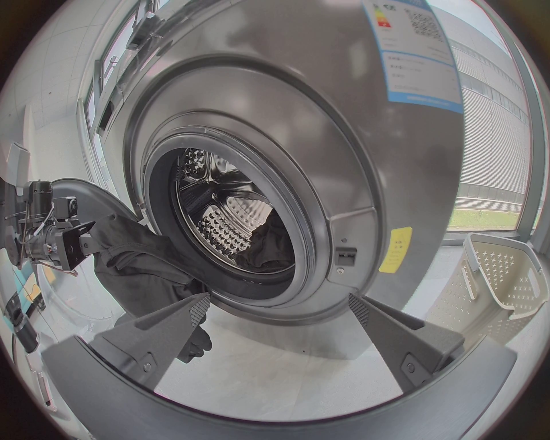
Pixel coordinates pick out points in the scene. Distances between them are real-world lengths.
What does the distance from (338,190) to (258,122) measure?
84 millimetres

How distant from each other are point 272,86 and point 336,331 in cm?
34.6

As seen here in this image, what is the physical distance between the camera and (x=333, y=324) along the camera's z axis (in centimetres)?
21.1

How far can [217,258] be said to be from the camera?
1.171 ft

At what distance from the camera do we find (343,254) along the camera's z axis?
0.142 metres

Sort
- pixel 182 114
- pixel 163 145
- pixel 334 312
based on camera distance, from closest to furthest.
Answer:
pixel 182 114, pixel 163 145, pixel 334 312

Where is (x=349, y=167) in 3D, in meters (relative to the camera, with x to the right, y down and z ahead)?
(0.054, -0.038, 0.099)

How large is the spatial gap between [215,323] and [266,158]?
0.668m

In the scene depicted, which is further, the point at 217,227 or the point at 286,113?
the point at 217,227

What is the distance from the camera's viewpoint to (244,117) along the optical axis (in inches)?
4.18

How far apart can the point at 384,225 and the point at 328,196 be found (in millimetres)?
54

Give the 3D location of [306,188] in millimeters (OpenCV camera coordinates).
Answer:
(26, -26, 123)

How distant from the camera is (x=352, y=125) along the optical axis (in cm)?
8.2

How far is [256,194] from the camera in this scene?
48.1 cm

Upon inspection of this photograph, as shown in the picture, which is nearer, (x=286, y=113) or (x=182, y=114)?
(x=286, y=113)

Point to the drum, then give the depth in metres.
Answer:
(229, 217), 0.569 metres

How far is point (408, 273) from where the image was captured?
11.7 cm

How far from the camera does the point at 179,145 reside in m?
0.140
